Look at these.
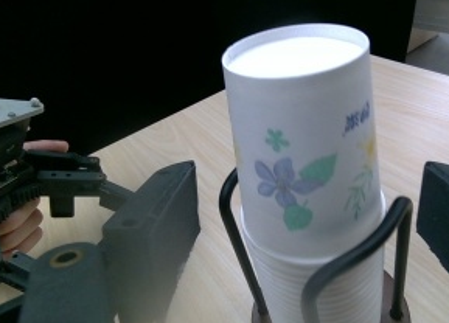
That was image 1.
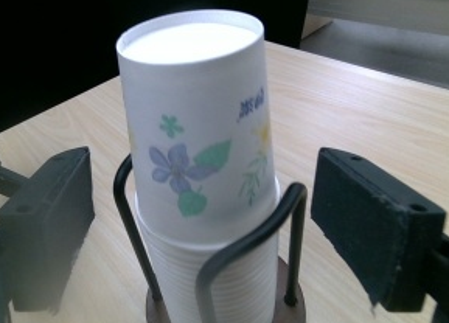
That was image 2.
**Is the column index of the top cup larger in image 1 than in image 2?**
yes

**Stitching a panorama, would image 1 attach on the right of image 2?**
no

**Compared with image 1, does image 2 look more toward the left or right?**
right

